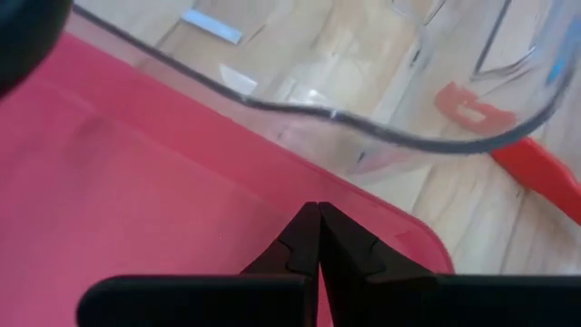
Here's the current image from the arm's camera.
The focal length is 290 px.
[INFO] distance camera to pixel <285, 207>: 15.0 centimetres
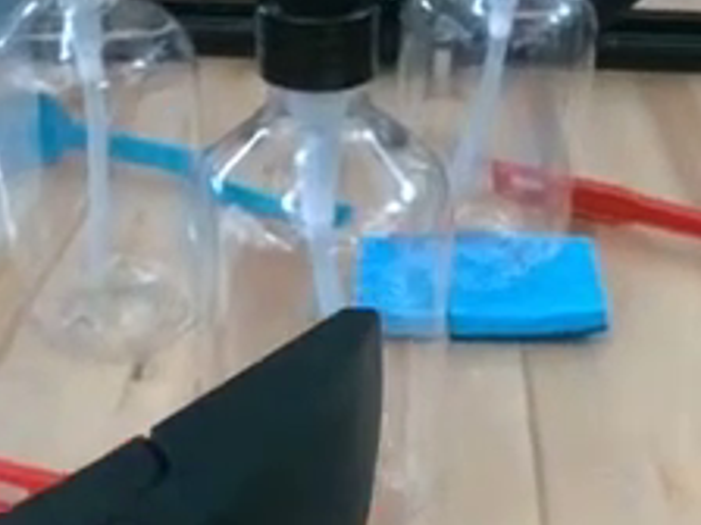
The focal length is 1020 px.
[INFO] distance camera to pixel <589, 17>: 35.8 centimetres
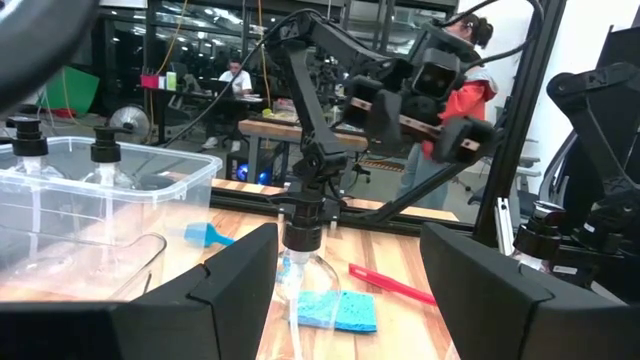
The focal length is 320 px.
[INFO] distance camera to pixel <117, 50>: 437.3 centimetres
